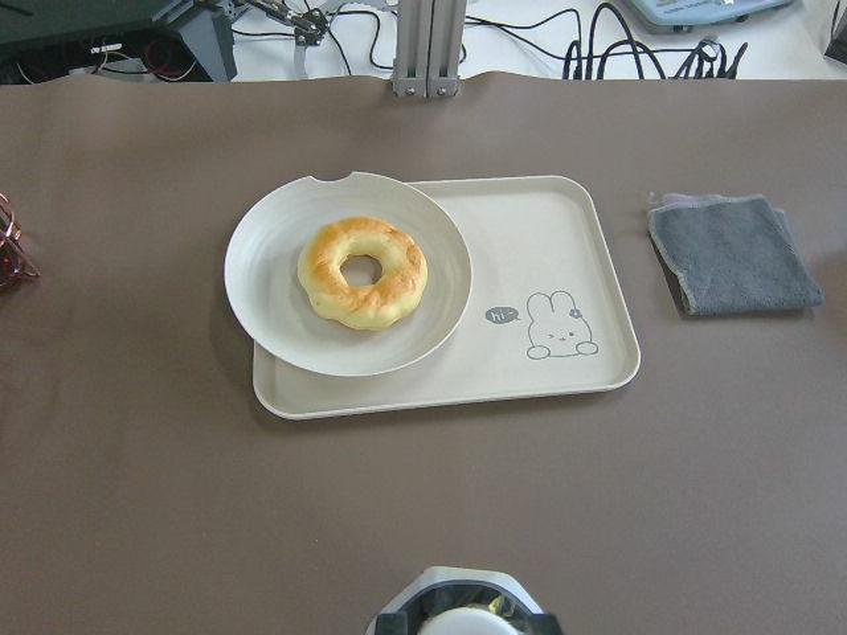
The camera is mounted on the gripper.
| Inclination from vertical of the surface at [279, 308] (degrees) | 80 degrees |
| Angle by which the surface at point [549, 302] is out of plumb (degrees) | 90 degrees |
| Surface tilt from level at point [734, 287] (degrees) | 1 degree |
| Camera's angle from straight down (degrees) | 29 degrees |
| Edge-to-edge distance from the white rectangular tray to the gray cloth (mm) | 46 mm |
